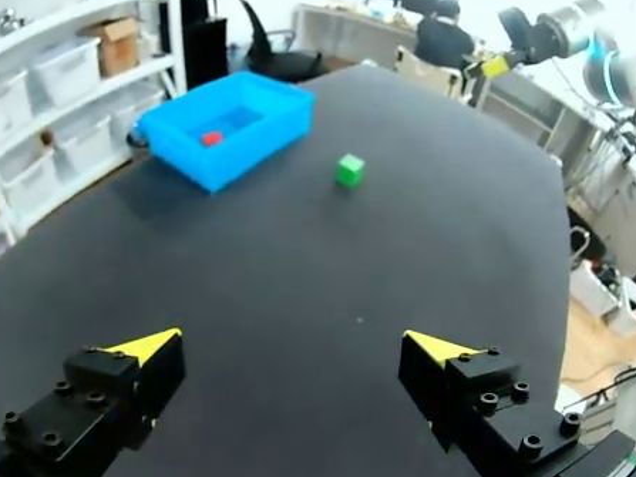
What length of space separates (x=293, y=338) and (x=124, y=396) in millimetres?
217

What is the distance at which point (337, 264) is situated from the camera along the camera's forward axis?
332mm

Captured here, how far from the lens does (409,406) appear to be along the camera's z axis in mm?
238

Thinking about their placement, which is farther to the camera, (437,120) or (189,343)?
(437,120)

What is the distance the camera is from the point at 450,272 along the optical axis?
1.143 ft

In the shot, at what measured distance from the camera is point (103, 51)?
89.4 centimetres

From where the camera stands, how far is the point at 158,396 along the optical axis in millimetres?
78

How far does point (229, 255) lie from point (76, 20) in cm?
176.2

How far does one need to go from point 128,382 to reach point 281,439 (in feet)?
0.624

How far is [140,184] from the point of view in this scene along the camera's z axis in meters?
0.368

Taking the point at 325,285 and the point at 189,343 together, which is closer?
the point at 189,343

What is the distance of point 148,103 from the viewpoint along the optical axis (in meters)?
1.255

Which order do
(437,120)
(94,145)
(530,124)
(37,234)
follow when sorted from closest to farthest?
(37,234), (437,120), (94,145), (530,124)

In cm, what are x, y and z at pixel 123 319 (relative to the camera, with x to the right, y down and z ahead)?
(-18.7, 8.2, 24.0)

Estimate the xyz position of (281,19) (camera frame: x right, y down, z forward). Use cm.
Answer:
(-29.8, -201.3, 221.5)

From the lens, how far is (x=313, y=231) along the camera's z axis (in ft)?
1.172

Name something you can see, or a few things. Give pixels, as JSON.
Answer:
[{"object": "blue box", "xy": [225, 128]}]

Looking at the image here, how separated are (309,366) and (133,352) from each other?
199mm
